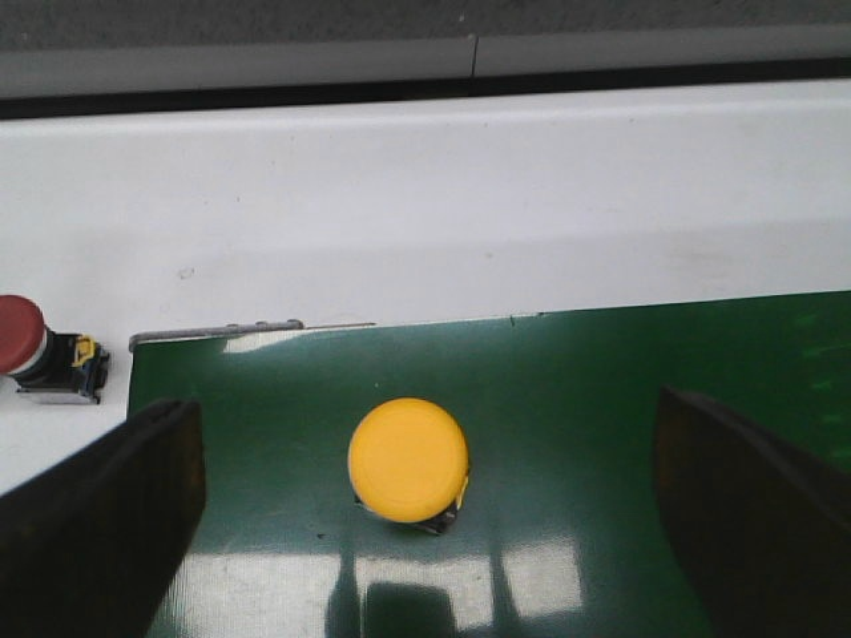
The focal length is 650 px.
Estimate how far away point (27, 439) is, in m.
0.35
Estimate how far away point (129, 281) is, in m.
0.38
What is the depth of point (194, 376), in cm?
29.1
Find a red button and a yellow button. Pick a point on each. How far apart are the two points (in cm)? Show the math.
Red button: pixel (21, 319), depth ~ 29.6 cm
Yellow button: pixel (408, 461), depth ~ 19.6 cm
Gap across the image ~ 18.1 cm
Depth gap = 29.6 - 19.6 = 10.0 cm
Distance = sqrt(gap across the image**2 + depth gap**2) = sqrt(18.1**2 + 10.0**2) = 20.7 cm
